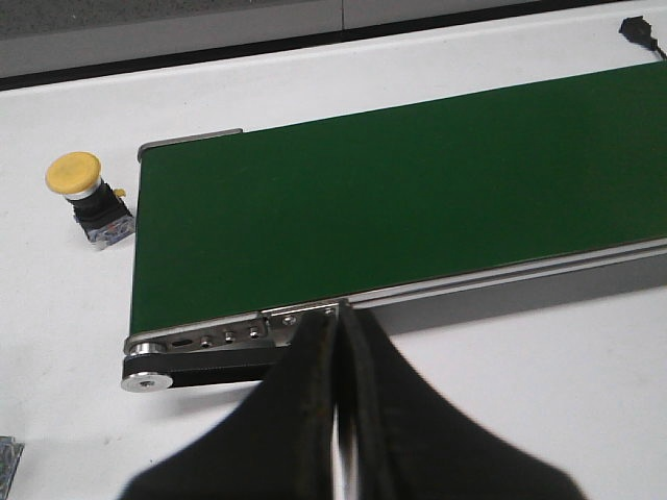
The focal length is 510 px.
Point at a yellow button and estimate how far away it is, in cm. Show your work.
Pixel: (73, 172)
Endpoints: (46, 173), (99, 173)
Span in pixels = 99 - 46 = 53 px
Actual span ≈ 3.7 cm
Depth = focal length × actual span / span in pixels = 510 × 3.7 / 53 = 35.6 cm
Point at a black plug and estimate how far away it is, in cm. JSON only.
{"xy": [636, 28], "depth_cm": 52.3}
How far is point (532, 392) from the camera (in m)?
0.335
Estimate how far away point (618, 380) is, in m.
0.336
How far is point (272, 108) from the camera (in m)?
0.501
